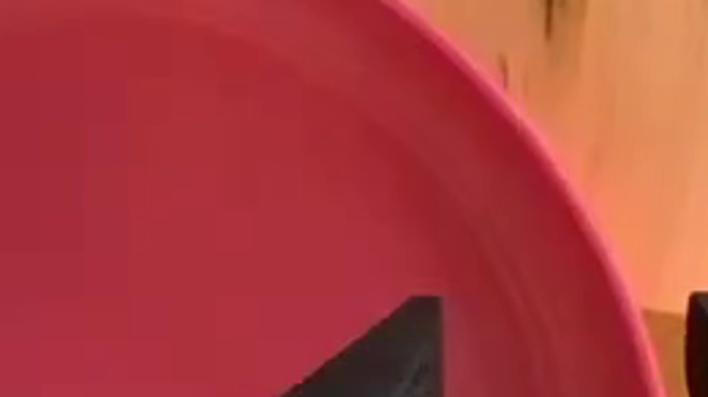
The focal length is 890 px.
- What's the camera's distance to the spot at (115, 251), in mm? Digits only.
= 215
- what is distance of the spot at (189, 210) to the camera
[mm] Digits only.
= 209
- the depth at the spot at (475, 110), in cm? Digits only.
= 17.0
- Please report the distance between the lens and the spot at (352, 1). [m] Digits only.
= 0.173
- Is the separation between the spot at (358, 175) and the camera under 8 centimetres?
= nope
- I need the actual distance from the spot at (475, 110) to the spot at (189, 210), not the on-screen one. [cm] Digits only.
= 7.4
